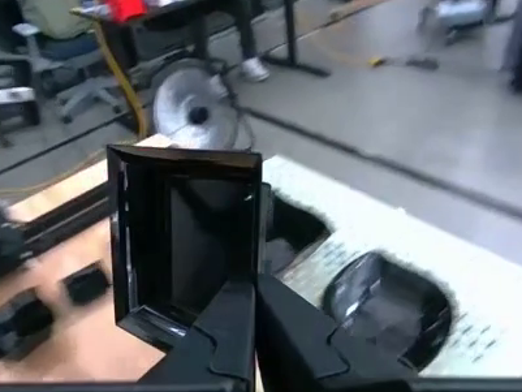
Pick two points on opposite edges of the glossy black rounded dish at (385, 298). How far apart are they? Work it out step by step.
Physical size ≈ 8.2 cm
Edge pixels: (338, 276), (447, 339)
Apparent size = √((447 - 338)² + (339 - 276)²) = 126 px
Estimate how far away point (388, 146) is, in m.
2.294
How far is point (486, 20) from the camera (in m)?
3.071
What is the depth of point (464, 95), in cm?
259.0
